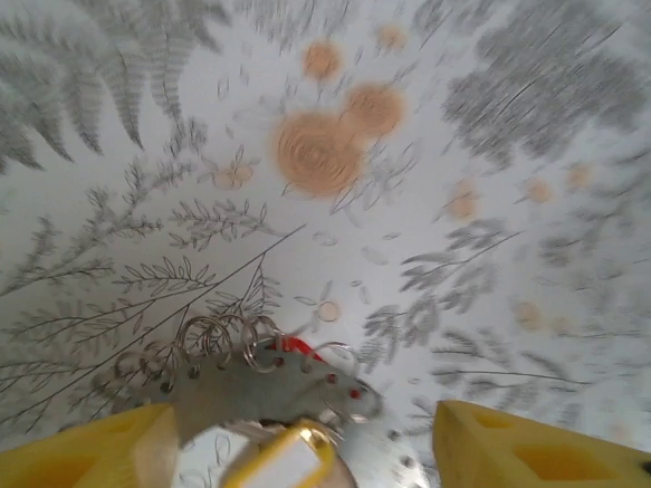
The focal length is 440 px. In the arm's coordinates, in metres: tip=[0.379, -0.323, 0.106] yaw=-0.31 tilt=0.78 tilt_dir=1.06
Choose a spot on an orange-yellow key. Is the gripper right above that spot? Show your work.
Orange-yellow key: pixel (299, 457)
Where the gripper would land: (264, 413)
Offset right in the image: about 0.015 m
Offset up in the image: about -0.016 m
Image right, in the arm's axes = (cos(yaw), sin(yaw)) = (cos(-0.31), sin(-0.31)) = (0.952, -0.305)
Image up, in the arm's axes = (-sin(yaw), cos(yaw)) = (0.305, 0.952)
Move = offset right * image right + offset up * image up = 0.015 * (0.952, -0.305) + (-0.016) * (0.305, 0.952) = (0.009, -0.020) m
Goal = tip + move = (0.379, -0.323) + (0.009, -0.020) = (0.388, -0.343) m
Distance to move = sqrt(0.009^2 + (-0.020)^2) = 0.022 m
Lined up (within 0.02 m)? 0.022 >= 0.02, so no
